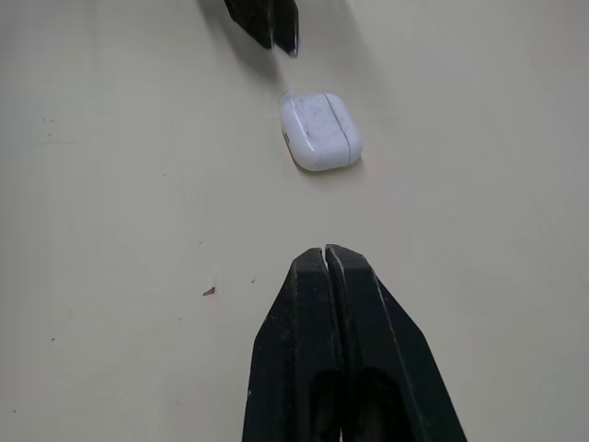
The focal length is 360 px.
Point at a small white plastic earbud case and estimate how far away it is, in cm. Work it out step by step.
Position in the image: (322, 133)
Endpoints: (284, 135), (353, 122)
Size in pixels = √((353 − 284)² + (135 − 122)²) = 70 px
Real size ≈ 4.3 cm
Depth = focal length × real size ÷ size in pixels = 360 × 4.3 ÷ 70 = 22.1 cm
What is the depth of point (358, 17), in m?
0.30
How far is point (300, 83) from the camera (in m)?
0.24
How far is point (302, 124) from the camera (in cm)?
21.2
